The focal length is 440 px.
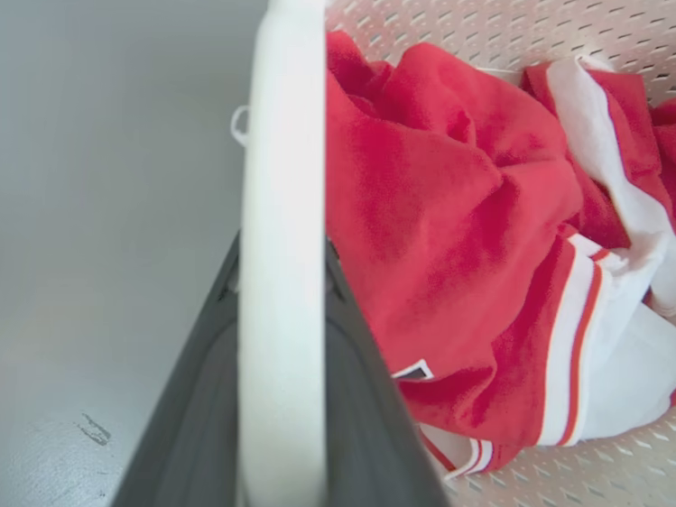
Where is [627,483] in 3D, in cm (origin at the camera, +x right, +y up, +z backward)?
(13.0, -10.3, -22.5)

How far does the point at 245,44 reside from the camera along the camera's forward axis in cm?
21.2

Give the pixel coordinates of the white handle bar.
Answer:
(280,172)

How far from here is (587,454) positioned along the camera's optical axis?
0.767ft

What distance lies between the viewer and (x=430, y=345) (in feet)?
0.43

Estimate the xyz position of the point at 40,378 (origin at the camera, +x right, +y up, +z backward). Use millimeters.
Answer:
(-131, -57, -183)

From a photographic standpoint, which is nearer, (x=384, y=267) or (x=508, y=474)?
(x=384, y=267)

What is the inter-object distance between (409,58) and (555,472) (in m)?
0.20

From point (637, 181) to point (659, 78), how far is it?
5.2 centimetres

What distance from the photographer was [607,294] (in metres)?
0.17

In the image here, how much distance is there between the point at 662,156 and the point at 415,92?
5.62 inches

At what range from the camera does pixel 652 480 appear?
22.5 centimetres

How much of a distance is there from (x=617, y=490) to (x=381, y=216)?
0.644 feet

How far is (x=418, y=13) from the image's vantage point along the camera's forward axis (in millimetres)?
162

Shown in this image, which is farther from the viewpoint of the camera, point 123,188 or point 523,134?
point 123,188

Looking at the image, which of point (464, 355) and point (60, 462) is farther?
point (60, 462)

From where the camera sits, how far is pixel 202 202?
208mm

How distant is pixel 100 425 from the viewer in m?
0.20
